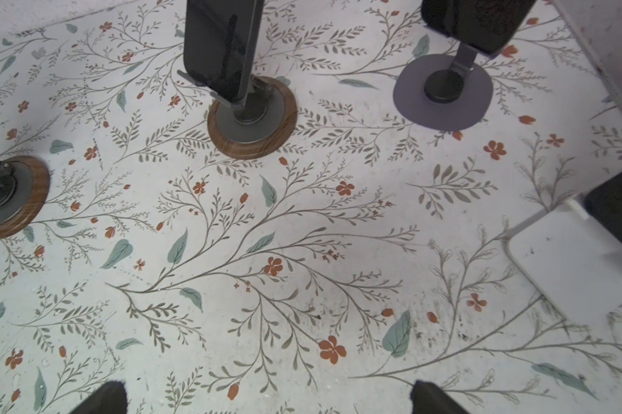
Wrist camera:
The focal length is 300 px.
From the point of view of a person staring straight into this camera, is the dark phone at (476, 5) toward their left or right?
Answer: left
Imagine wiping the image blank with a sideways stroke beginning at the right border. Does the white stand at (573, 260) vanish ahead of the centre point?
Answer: yes
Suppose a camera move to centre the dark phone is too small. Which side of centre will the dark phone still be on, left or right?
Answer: right
